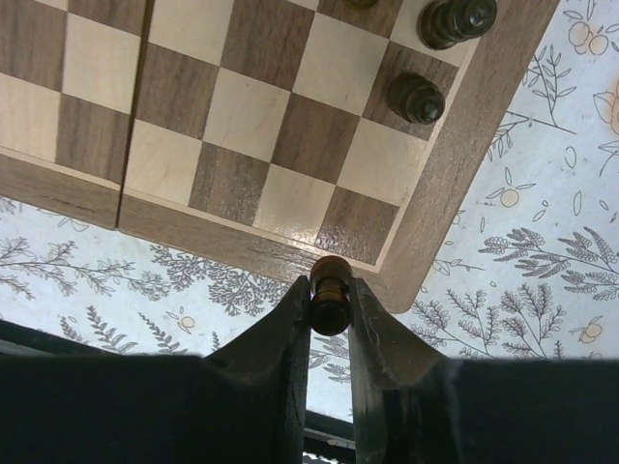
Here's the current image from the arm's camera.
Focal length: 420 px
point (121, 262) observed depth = 23.2 cm.
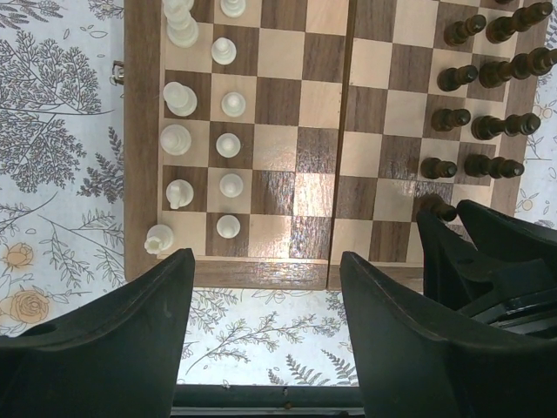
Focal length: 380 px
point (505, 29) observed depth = 25.0 cm.
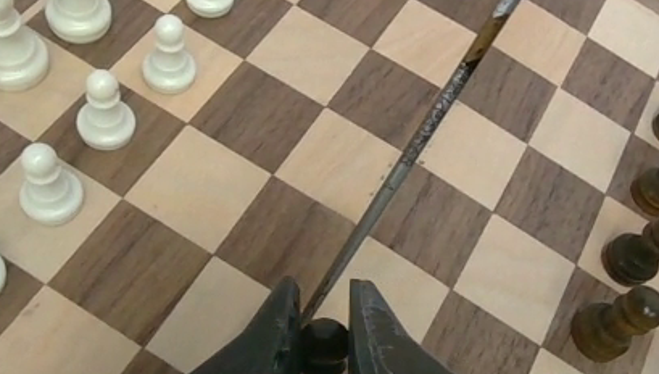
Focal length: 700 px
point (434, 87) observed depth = 23.1 cm.
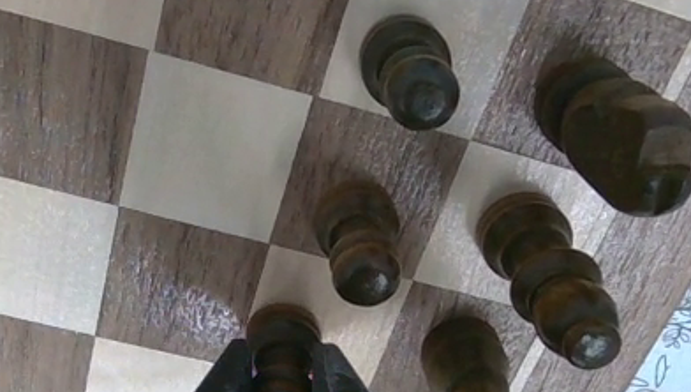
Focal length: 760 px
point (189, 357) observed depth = 15.8 cm.
